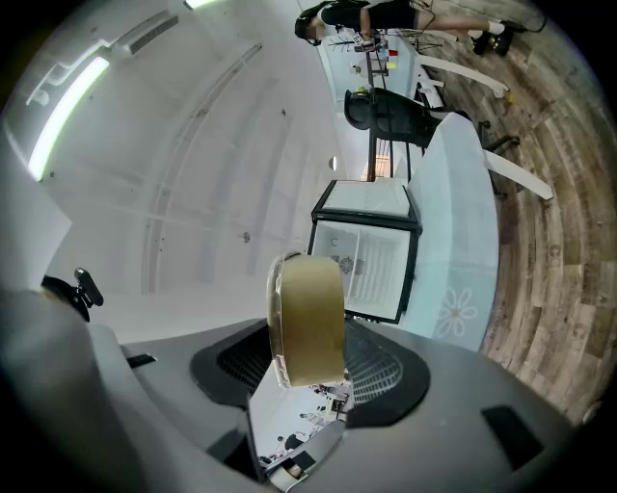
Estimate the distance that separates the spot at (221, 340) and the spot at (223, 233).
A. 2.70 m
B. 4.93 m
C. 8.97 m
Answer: A
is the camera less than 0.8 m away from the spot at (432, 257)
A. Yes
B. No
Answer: A
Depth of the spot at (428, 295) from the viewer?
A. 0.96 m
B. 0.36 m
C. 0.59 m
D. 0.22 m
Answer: B
